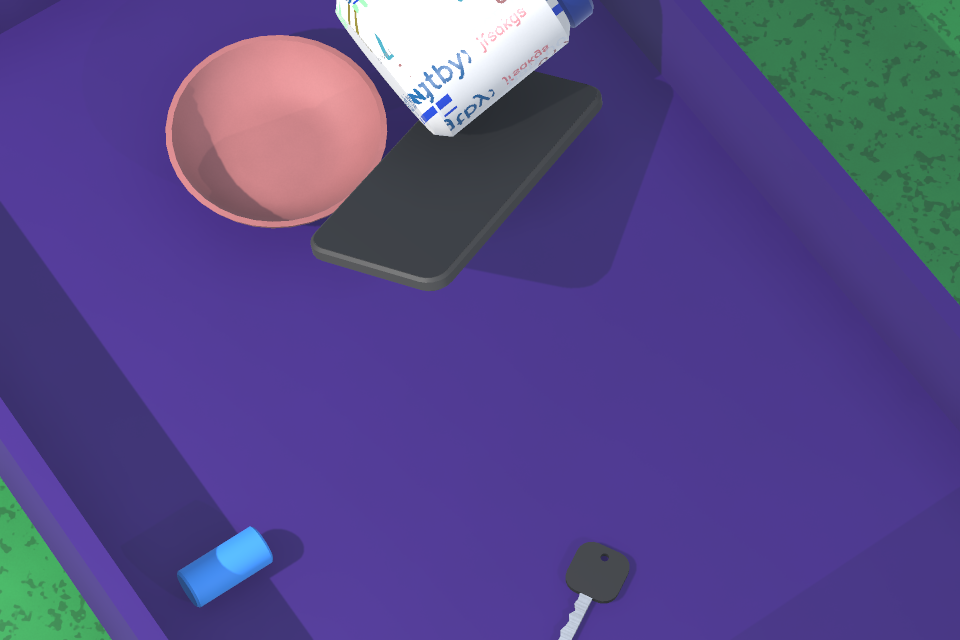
the spot at pixel <477, 536> depth (from camera) (centimeters) ... 148
3D distance between the phone at <454, 185> and the key at <593, 580> (centimeters) ... 20
range to the cylinder at <225, 566> (centimeters) ... 145
straight-line distance the cylinder at <225, 566> to the bowl at <275, 130> (centimeters) ... 24
the spot at pixel <690, 44> ↔ the spot at pixel <222, 432> distance (centimeters) ... 30
the key at <593, 580> camera range (centimeters) ... 146
